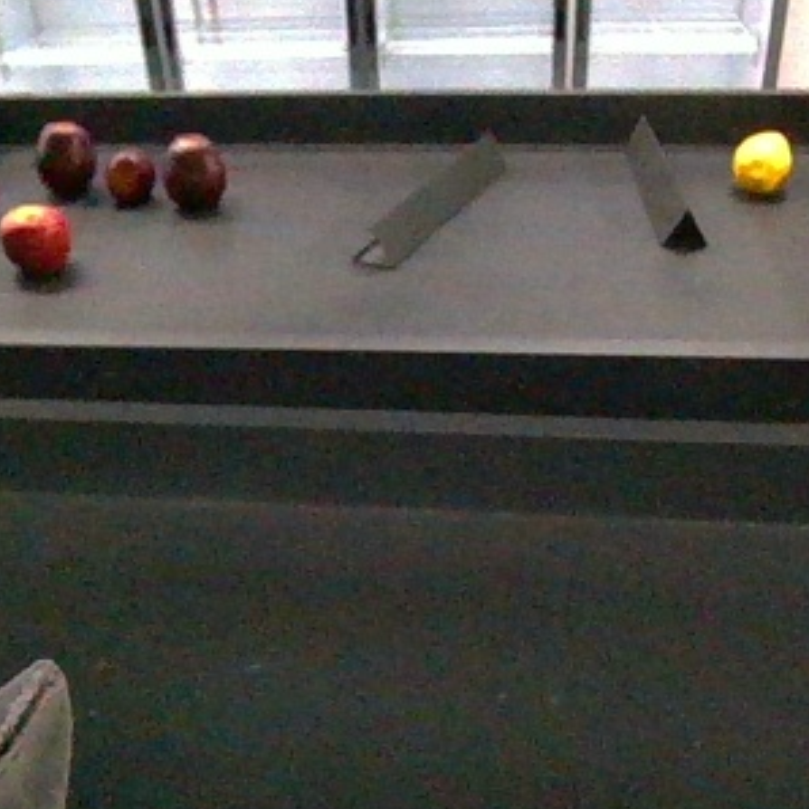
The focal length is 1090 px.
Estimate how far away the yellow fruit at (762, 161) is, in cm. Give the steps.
True size ~ 8.2 cm
Endpoints: (762, 131), (762, 199)
Size in the image = 199 - 131 = 68 px
Distance from the camera = focal length * true size / size in the image = 1090 * 8.2 / 68 = 131.4 cm
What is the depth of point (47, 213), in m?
1.16
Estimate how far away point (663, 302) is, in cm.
108.5
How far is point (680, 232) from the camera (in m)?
1.21
